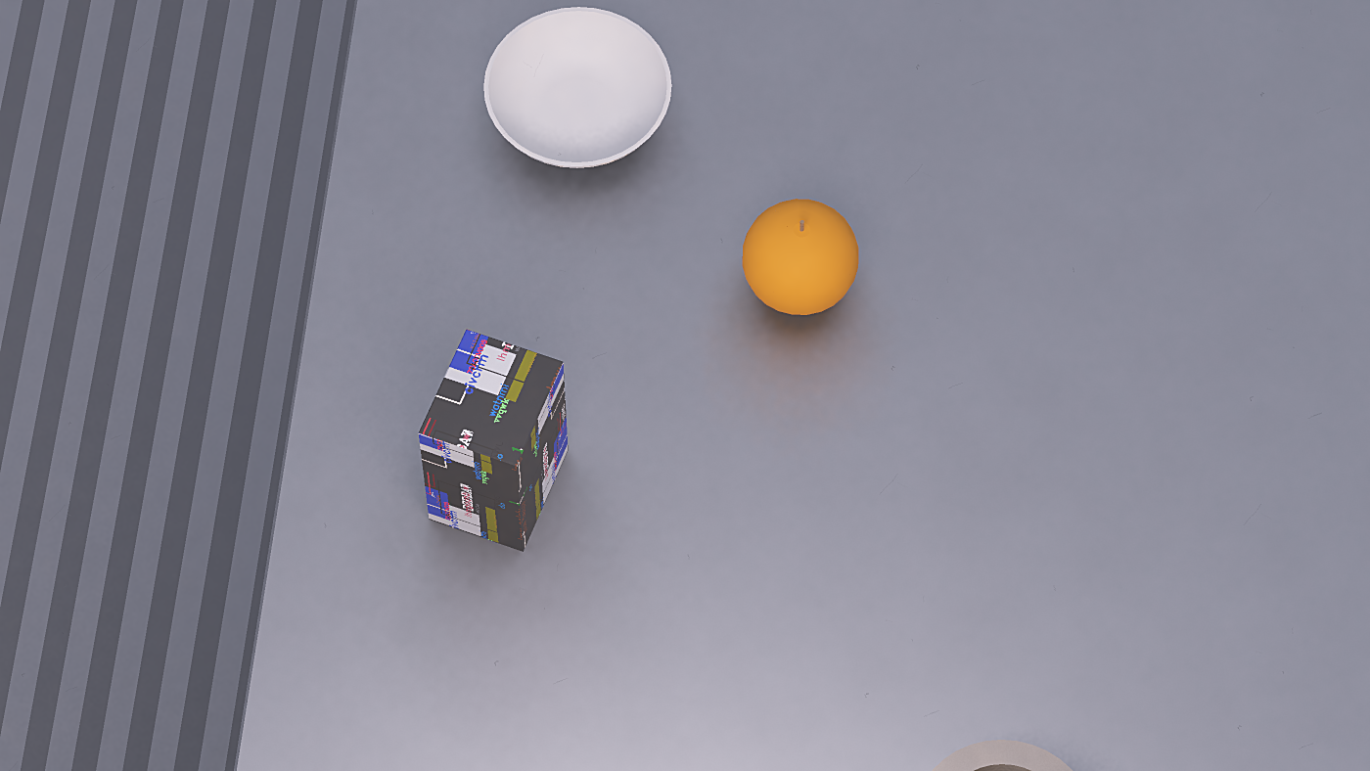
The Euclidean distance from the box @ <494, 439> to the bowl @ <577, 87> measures 0.34 m.
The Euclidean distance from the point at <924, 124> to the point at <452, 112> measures 0.31 m.
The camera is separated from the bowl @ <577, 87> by 2.78 m.
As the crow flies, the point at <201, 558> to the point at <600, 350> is 0.74 m.
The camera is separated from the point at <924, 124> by 2.77 m.
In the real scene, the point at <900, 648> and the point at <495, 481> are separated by 0.27 m, point to point.
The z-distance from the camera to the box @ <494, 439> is 2.52 m.
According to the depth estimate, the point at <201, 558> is 3.33 m from the camera.
